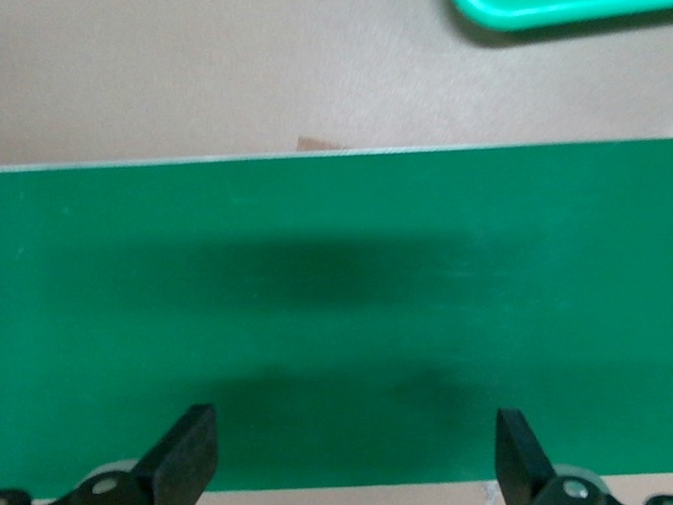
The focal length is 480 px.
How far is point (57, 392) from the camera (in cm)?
20.4
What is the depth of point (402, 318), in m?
0.200
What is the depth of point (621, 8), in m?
0.228
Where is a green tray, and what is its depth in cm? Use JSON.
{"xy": [356, 303], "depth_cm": 19.9}
